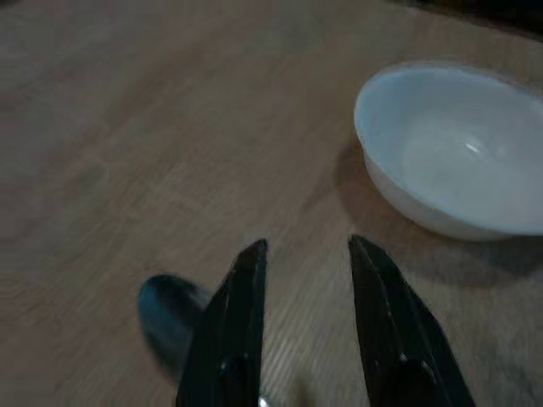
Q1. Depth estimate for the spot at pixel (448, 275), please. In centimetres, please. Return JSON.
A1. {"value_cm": 20.5}

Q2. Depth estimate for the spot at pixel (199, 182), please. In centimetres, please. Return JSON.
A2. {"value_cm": 23.5}

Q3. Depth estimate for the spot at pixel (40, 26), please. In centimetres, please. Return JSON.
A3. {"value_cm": 34.1}

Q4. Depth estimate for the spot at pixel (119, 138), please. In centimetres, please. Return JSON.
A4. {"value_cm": 25.2}

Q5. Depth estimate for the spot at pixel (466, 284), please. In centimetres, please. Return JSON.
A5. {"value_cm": 20.3}

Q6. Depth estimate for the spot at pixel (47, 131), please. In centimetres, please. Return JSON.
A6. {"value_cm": 25.0}

